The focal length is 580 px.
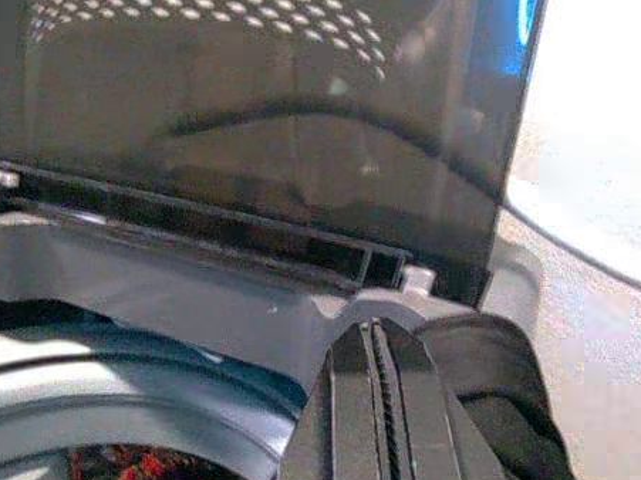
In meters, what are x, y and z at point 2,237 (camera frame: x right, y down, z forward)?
(-0.232, -0.001, 0.409)

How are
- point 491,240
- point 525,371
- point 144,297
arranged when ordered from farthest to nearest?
point 144,297, point 491,240, point 525,371

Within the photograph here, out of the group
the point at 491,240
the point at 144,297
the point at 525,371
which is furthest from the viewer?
the point at 144,297

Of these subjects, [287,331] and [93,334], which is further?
[93,334]

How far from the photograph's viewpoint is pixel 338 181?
349 millimetres

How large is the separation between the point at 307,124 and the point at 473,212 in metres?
0.113

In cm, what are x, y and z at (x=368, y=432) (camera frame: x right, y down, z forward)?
(0.6, 2.6, 7.6)

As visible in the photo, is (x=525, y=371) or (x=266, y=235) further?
(x=266, y=235)

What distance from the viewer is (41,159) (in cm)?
43.5

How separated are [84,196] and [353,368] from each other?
0.376 meters

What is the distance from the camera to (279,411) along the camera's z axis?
0.411m

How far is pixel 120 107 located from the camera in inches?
15.86

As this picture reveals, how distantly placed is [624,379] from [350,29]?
0.364 metres

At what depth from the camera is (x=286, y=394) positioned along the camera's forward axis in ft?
1.328

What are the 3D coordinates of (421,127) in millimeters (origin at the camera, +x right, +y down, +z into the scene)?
(56, -63, 322)

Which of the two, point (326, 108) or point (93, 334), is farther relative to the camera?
point (93, 334)

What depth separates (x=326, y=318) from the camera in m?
0.319

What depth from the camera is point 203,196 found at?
393 mm

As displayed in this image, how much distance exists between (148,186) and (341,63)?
0.167 meters

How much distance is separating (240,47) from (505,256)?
20.9cm

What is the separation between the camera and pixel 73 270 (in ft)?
1.350

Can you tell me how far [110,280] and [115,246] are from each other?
2.7 cm

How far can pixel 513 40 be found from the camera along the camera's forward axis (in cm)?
29.5
